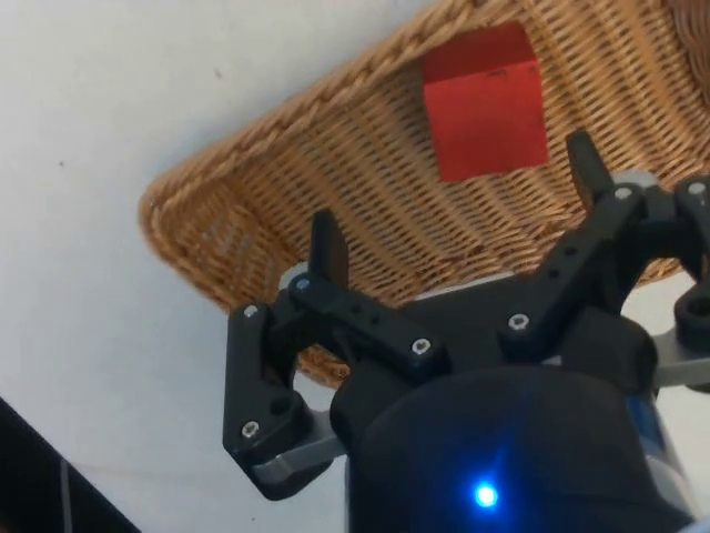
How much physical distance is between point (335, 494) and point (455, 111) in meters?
0.440

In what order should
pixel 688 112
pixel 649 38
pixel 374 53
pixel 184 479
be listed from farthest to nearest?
1. pixel 184 479
2. pixel 688 112
3. pixel 649 38
4. pixel 374 53

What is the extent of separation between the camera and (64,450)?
0.592m

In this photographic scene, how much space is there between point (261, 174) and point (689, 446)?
1.393 feet

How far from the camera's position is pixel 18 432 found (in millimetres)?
586

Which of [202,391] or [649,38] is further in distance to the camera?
[202,391]

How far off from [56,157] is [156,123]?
2.62 inches

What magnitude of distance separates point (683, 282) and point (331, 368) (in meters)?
0.234

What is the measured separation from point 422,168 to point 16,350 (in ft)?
1.111

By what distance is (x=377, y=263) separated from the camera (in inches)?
16.60

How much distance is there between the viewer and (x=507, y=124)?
29.8 cm

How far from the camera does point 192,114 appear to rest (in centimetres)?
37.2

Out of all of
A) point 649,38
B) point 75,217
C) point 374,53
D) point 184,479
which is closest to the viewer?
point 374,53

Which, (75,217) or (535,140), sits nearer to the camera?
(535,140)

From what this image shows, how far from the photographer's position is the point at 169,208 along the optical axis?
0.331 metres

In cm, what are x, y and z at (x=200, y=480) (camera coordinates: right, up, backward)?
(-14.3, -18.4, -61.9)

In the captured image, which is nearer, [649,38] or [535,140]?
[535,140]

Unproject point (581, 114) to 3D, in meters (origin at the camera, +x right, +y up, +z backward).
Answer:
(0.117, 0.085, -0.355)

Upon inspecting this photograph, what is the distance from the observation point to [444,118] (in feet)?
0.975

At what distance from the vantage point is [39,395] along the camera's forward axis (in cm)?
54.3

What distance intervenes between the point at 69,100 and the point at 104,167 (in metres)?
0.043

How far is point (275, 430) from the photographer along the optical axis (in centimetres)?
14.7

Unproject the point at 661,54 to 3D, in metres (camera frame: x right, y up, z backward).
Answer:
(0.150, 0.110, -0.336)
